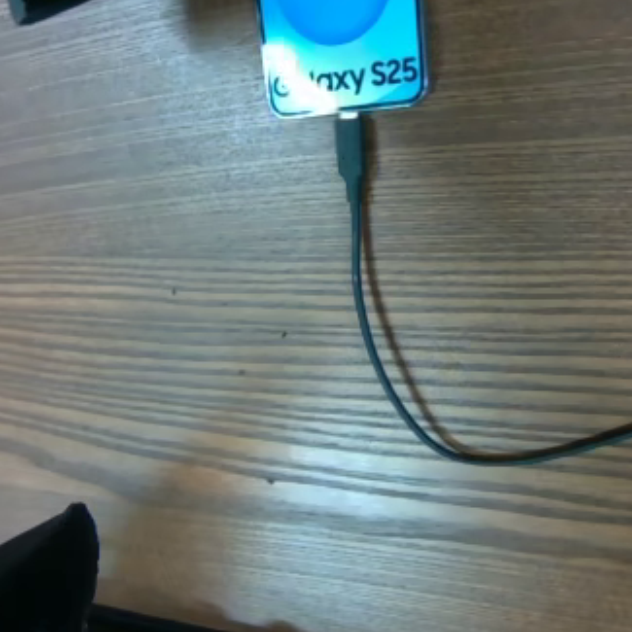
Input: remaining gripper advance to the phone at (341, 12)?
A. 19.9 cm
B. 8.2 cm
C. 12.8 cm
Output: A
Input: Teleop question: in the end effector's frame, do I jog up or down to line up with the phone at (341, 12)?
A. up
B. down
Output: A
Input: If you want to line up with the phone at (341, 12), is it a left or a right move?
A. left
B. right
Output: A
